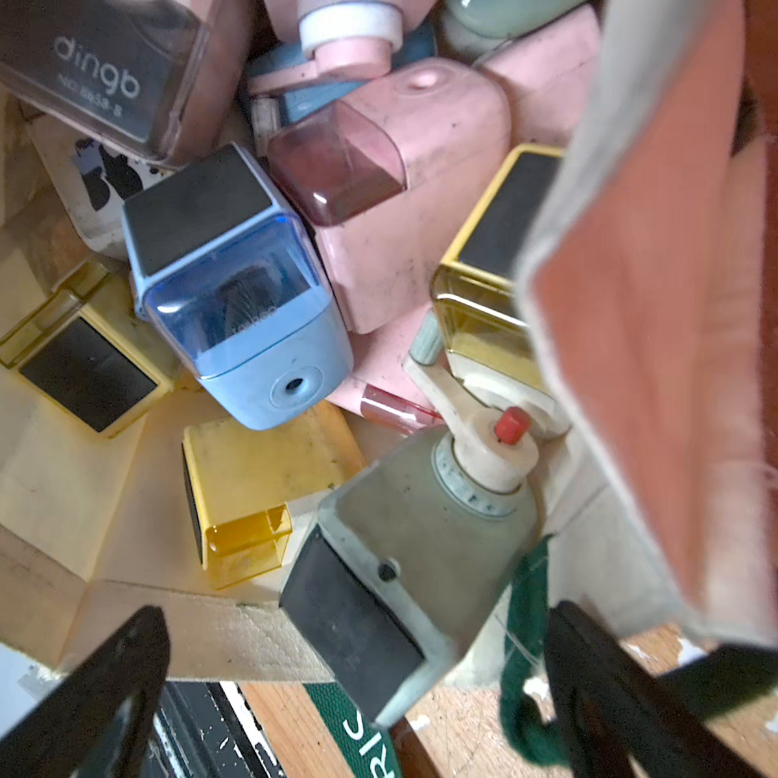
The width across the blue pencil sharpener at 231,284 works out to 5.1 cm.
